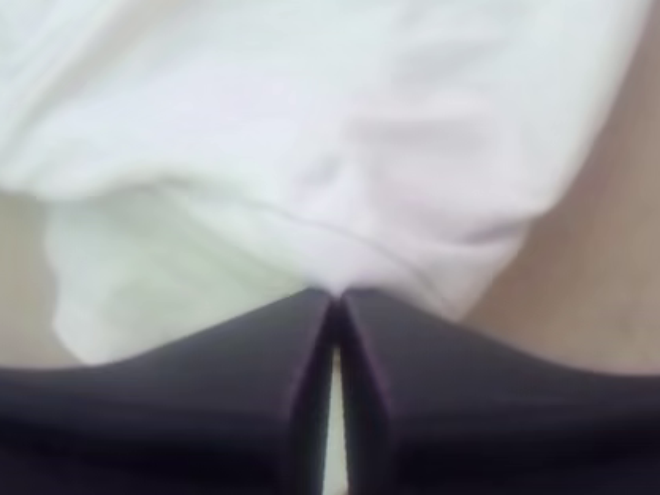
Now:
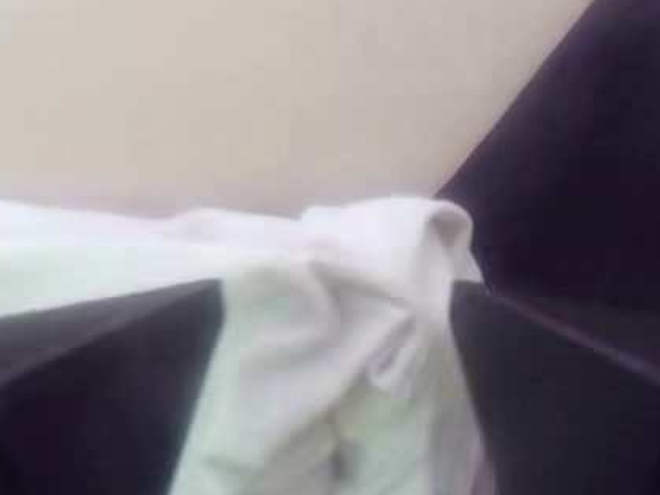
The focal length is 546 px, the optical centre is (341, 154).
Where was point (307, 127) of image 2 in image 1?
out of view
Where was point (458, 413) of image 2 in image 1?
out of view
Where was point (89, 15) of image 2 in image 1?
out of view
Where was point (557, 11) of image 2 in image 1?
out of view
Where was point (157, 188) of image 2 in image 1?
out of view
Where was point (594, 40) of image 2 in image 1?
out of view
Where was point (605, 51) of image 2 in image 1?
out of view
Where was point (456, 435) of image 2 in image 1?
out of view
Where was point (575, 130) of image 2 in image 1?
out of view
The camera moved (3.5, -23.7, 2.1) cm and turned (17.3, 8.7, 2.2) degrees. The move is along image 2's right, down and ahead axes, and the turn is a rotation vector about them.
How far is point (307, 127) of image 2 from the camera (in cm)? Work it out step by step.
Match in image 1: out of view, so can't triangulate
Depth ≈ 20.1 cm
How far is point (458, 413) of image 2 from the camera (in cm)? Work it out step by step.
Match in image 1: out of view, so can't triangulate
Depth ≈ 13.4 cm
